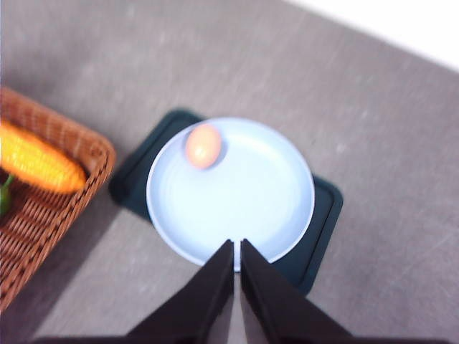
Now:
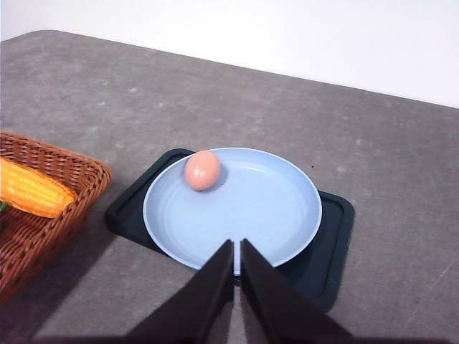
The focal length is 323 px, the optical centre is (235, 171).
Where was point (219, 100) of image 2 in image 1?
[227, 40]
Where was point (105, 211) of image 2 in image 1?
[110, 181]
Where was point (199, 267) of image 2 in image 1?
[198, 262]
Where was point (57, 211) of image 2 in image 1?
[63, 190]
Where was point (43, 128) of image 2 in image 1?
[34, 64]
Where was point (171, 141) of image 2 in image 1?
[173, 95]
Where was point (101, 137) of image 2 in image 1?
[98, 82]
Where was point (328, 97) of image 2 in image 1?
[345, 46]
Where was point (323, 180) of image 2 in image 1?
[321, 160]
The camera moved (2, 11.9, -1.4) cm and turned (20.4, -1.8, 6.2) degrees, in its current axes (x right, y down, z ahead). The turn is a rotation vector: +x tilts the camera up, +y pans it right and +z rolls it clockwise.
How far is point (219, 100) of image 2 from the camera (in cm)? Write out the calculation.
Same point in image 1: (227, 40)
Lens distortion: small
With the camera's turn undone = (227, 40) rotated by (-20.4, 1.8, -6.2) degrees = (230, 162)
Disparity in y = 162 − 100 = 62 px
Pixels from centre = 162 − 171 = -9 px
Depth = (focal length × move down − pixels from centre × move ahead) / disparity = (323 × 11.9 − (-9) × (-1.4)) / 62 = (3843.7 − 12.6) / 62 = 3831.1 / 62 = 61.8 cm
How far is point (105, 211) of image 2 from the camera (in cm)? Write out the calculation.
Same point in image 1: (110, 181)
Lens distortion: small
With the camera's turn undone = (110, 181) rotated by (-20.4, 1.8, -6.2) degrees = (120, 316)
Disparity in y = 316 − 211 = 105 px
Pixels from centre = 316 − 171 = 145 px
Depth = (focal length × move down − pixels from centre × move ahead) / disparity = (323 × 11.9 − 145 × (-1.4)) / 105 = (3843.7 − (-203)) / 105 = 4046.7 / 105 = 38.5 cm
